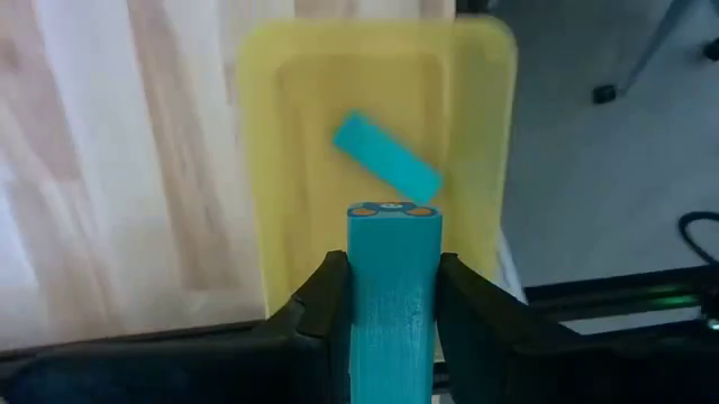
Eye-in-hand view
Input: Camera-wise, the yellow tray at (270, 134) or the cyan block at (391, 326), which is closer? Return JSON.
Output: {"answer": "cyan block"}
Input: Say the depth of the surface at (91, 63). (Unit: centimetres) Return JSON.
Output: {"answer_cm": 20.3}
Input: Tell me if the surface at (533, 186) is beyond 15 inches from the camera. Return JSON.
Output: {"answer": true}
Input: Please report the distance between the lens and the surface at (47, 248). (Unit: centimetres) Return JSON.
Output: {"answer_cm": 23.0}
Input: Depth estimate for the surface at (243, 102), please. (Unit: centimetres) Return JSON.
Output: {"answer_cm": 21.3}
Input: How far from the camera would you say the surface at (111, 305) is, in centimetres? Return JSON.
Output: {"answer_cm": 24.8}
